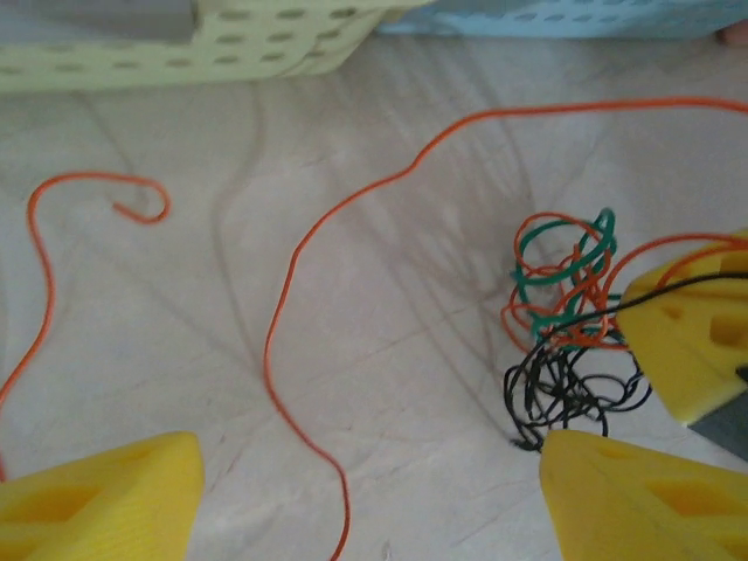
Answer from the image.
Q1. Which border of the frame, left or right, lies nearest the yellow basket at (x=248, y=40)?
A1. left

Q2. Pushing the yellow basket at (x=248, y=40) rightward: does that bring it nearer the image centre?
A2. yes

